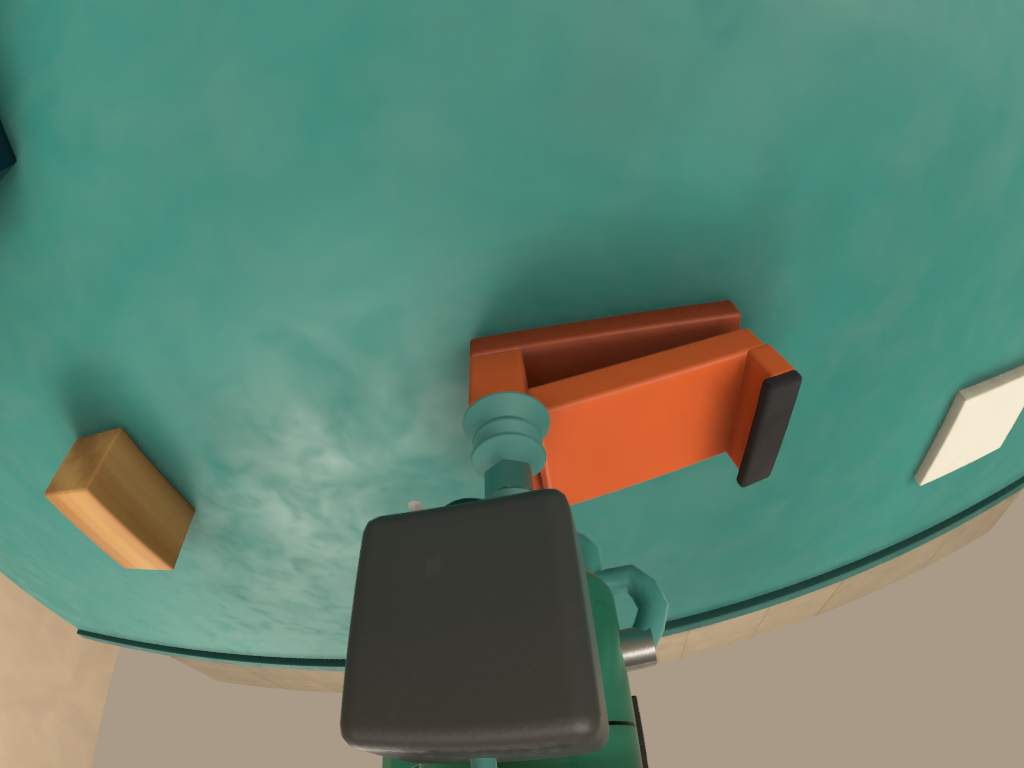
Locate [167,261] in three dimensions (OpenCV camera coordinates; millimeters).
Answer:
(-139, -50, 154)

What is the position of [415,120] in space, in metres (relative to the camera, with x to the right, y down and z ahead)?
(-0.031, -0.083, 0.133)

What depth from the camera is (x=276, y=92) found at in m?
0.12

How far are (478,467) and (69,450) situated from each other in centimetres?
30.7

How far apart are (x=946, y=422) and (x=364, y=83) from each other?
0.41 meters

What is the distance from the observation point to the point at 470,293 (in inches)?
6.92

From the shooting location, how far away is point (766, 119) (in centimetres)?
13.3

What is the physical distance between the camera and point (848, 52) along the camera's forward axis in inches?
4.44

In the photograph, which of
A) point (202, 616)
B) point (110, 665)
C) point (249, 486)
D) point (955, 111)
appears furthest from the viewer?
point (110, 665)

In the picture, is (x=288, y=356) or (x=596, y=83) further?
(x=288, y=356)

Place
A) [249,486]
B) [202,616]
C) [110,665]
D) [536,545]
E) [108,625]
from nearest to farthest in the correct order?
[536,545] → [249,486] → [202,616] → [108,625] → [110,665]

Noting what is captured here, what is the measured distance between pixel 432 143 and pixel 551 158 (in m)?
0.04

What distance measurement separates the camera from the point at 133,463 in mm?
213

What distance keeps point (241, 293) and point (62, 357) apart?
0.14 meters

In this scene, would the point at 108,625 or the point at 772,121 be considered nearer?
the point at 772,121

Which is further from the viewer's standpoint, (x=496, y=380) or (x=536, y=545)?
(x=496, y=380)

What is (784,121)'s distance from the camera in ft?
0.44

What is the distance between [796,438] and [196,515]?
385 millimetres

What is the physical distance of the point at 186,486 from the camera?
0.24 metres

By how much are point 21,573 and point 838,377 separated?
946 mm

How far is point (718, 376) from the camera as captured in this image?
0.16m

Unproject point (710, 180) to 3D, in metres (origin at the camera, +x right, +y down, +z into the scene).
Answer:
(0.071, -0.073, 0.149)

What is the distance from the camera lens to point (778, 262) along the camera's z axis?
0.562 ft
